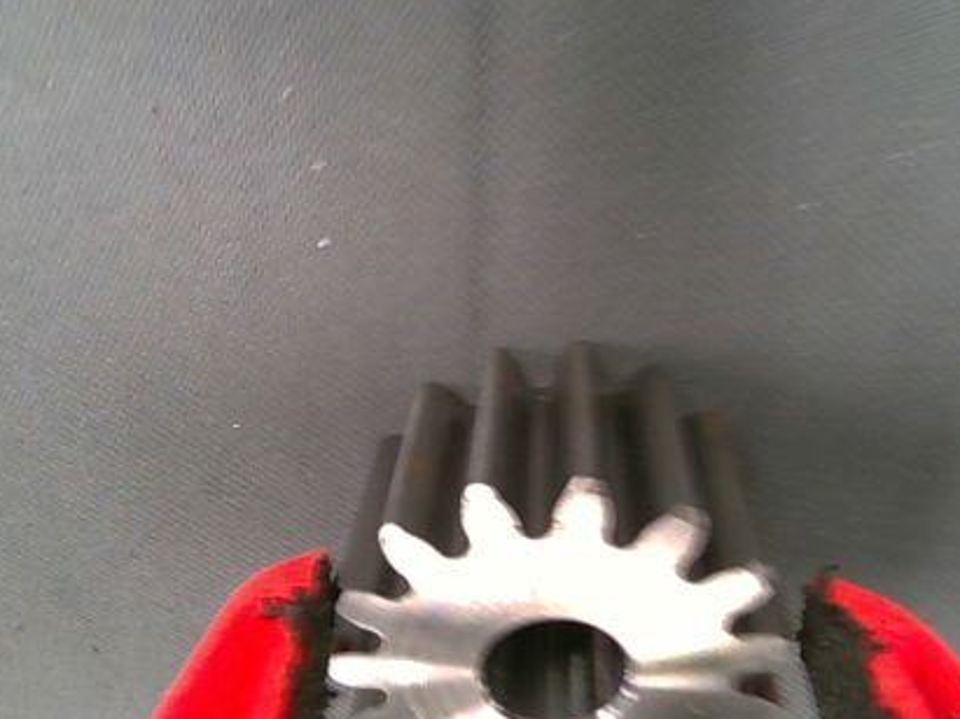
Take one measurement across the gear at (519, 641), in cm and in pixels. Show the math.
Physical size ≈ 4.3 cm
Edges: (356, 593), (766, 715)
Apparent size = √((766 - 356)² + (715 - 593)²) = 428 px
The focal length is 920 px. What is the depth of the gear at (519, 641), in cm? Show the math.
Depth = focal length · physical size / apparent size = 920 · 4.3 / 428 = 9.2 cm
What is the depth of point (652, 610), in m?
0.086
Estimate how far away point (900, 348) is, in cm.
10.6
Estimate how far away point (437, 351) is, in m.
0.109
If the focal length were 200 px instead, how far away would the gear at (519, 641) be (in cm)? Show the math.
Depth = focal length · physical size / apparent size = 200 · 4.3 / 428 = 2.0 cm
